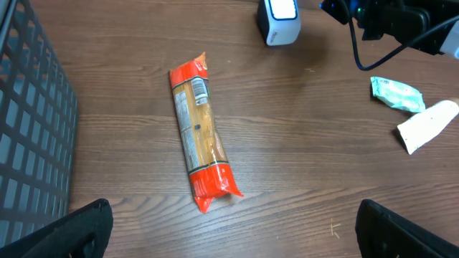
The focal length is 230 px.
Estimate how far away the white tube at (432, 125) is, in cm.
54.8
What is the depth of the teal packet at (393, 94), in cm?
57.1
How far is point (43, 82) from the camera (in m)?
0.291
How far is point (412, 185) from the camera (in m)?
0.516
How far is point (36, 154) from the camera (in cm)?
26.7
